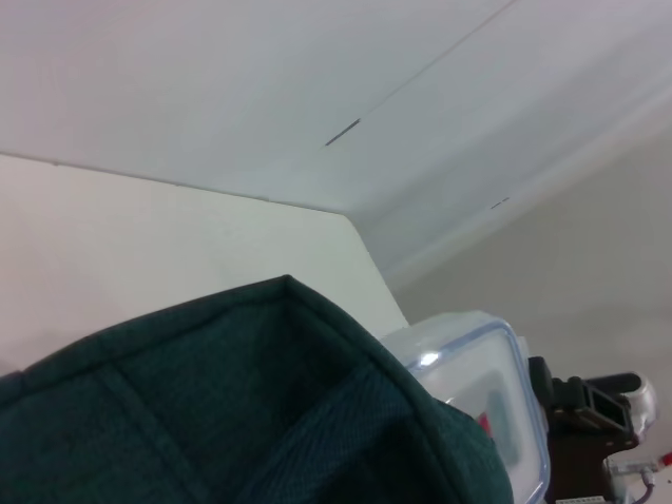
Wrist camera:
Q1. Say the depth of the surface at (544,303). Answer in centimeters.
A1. 149.7

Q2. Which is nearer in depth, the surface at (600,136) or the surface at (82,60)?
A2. surface at (82,60)

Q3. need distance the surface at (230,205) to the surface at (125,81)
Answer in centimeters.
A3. 24.6

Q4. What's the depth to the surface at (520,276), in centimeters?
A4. 151.1

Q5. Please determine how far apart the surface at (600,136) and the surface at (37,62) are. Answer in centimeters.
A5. 103.4

